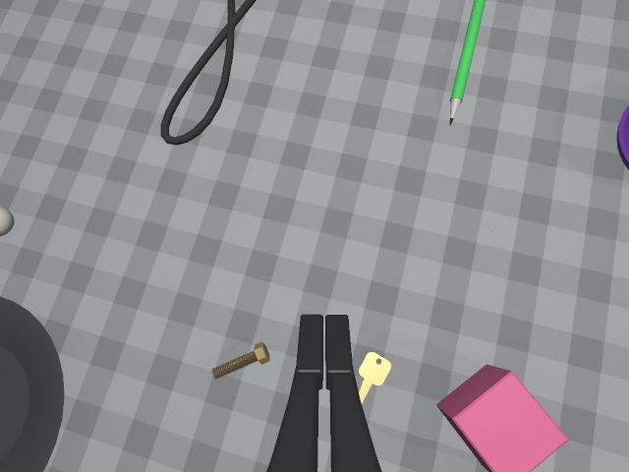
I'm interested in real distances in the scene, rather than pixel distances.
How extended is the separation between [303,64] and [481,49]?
0.484 ft

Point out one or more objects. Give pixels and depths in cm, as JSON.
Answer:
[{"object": "bolt", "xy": [243, 361], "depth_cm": 26.8}, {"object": "cube", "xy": [501, 421], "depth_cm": 21.4}, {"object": "key", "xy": [372, 373], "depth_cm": 26.4}, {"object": "pen", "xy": [466, 57], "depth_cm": 30.7}]

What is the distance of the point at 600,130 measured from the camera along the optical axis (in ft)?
0.96

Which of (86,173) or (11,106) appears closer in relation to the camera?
(86,173)

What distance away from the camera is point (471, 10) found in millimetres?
327

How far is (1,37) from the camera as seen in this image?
364mm

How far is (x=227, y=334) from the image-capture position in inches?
11.09

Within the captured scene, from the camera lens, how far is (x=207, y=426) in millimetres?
268

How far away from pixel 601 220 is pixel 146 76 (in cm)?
38.3

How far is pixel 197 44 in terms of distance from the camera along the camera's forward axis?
343mm

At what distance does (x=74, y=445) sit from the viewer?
0.27 meters

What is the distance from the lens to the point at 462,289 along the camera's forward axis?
275mm

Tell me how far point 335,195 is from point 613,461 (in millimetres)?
251

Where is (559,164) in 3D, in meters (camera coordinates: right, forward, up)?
(0.184, 0.290, 0.054)

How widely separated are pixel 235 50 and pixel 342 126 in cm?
12.1

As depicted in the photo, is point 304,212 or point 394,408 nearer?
point 394,408

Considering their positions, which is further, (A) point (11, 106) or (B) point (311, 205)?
(A) point (11, 106)

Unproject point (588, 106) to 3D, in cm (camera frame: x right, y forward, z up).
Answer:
(21.2, 29.8, 10.0)
